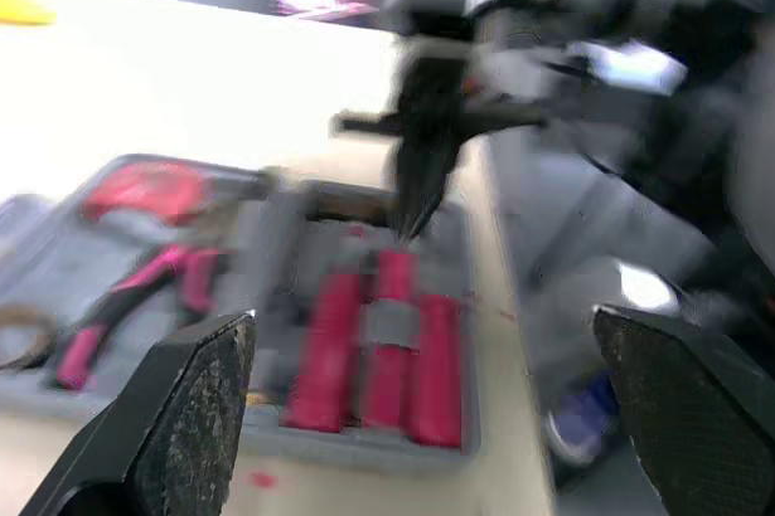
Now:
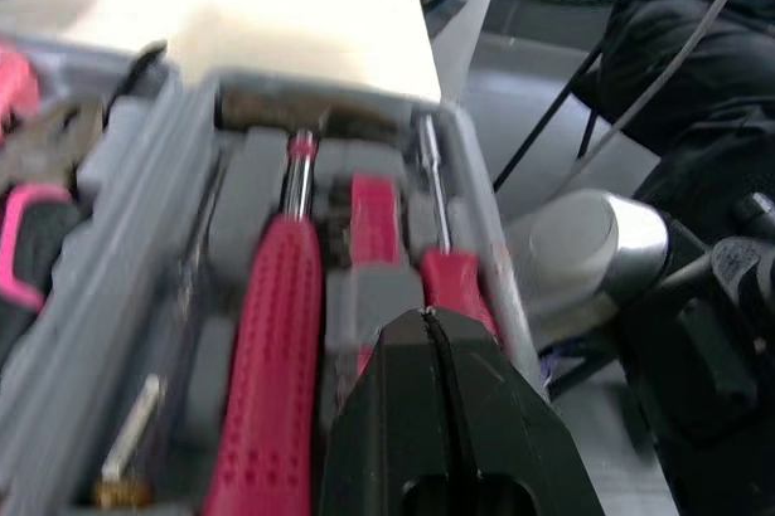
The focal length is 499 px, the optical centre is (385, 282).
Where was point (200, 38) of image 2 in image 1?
[294, 156]
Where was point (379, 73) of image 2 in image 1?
hidden
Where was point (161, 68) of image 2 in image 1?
[271, 181]
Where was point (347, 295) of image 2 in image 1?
[371, 317]
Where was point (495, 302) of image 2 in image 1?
[463, 327]
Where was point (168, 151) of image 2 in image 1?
[274, 232]
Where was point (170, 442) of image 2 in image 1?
[270, 383]
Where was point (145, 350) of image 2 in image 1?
[258, 338]
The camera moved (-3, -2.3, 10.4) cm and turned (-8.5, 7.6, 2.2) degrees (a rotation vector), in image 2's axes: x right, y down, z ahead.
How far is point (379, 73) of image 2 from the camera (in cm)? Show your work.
In image 1: hidden, so can't triangulate
Estimated depth ~ 28.2 cm
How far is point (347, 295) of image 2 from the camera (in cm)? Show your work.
In image 1: (371, 317)
Lens distortion: small
Corrected for the turn = (371, 317) rotated by (8.5, -7.6, -2.2) degrees = (304, 245)
Parallax in y = 245 - 295 = -50 px
Pixels from centre = 245 - 282 = -37 px
Depth = (focal length * move down - pixels from centre * move ahead) / parallax = (499 * (-2.3) - (-37) * 10.4) / (-50) = (-1147.7 - (-384.8)) / (-50) = -762.9 / (-50) = 15.3 cm
